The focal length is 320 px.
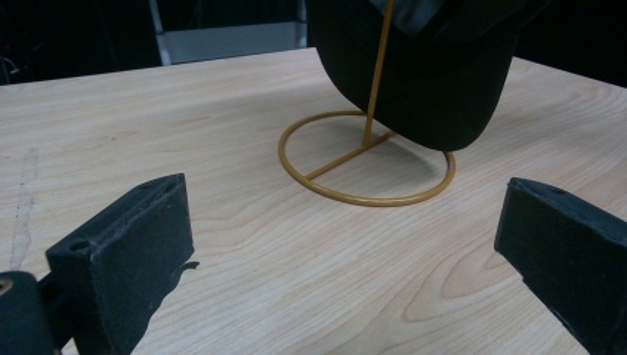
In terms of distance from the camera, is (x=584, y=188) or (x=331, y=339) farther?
(x=584, y=188)

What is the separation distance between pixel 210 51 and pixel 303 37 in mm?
530

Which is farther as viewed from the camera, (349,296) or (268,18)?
(268,18)

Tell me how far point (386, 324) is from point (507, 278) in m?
0.083

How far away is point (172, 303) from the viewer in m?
0.169

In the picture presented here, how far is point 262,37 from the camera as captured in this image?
1.777 metres

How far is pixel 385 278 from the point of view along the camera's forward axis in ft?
0.612

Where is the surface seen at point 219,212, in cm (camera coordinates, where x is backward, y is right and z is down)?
(-22.8, -6.7, 2.4)

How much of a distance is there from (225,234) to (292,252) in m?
0.046

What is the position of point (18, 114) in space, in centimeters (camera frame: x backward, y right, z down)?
(-33.7, -31.2, -6.7)

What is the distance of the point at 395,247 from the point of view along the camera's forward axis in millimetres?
206

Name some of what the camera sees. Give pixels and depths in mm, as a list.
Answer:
- cap [422, 73]: 234 mm

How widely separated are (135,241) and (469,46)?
21.5 centimetres

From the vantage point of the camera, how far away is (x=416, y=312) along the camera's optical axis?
0.556 feet

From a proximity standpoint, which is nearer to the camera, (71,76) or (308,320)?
(308,320)

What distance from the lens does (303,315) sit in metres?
0.166

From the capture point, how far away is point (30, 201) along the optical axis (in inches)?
9.04

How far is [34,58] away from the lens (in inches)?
61.32
